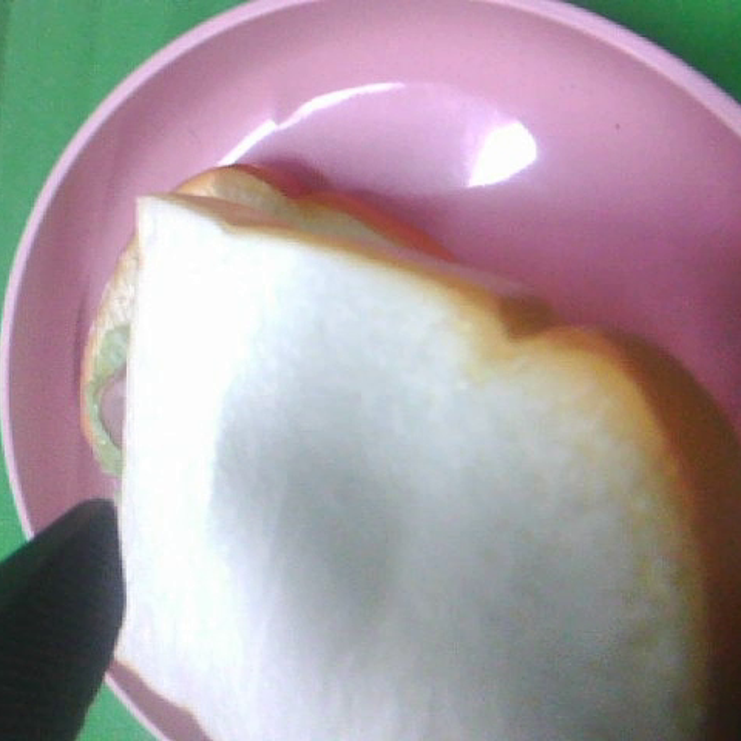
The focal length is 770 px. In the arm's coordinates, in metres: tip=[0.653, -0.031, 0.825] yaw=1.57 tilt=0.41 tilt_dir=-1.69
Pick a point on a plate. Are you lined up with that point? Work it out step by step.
Plate: at (575, 162)
Going straight down, the gripper lands at: (479, 383)
Offset right in the image ≈ 0.016 m
Offset up in the image ≈ 0.052 m
Image right, in the arm's axes = (cos(yaw), sin(yaw)) = (cos(1.57), sin(1.57)) = (0.001, 1.000)
Image up, in the arm's axes = (-sin(yaw), cos(yaw)) = (-1.000, 0.001)
Move = offset right × image right + offset up × image up = 0.016 × (0.001, 1.000) + 0.052 × (-1.000, 0.001) = (-0.052, 0.016) m
New position = tip + move = (0.653, -0.031) + (-0.052, 0.016) = (0.601, -0.015) m
Distance to move = √((-0.052)² + 0.016²) = 0.054 m
Lined up (within 0.02 m)? 0.054 ≥ 0.02, so no
